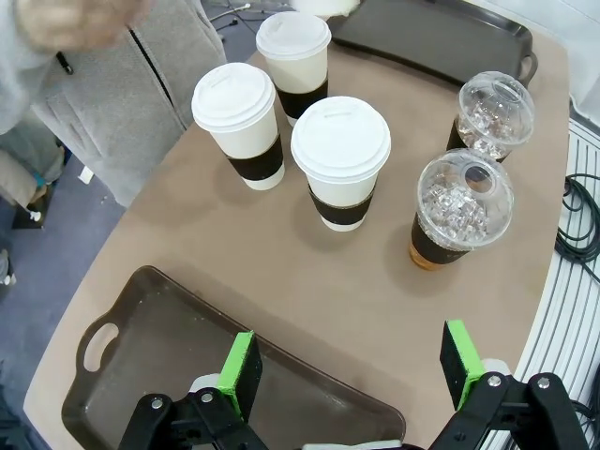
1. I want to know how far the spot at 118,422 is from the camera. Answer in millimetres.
Approx. 365 mm
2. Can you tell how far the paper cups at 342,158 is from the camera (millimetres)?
Approx. 279 mm
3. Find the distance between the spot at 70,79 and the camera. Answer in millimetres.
Approx. 373 mm
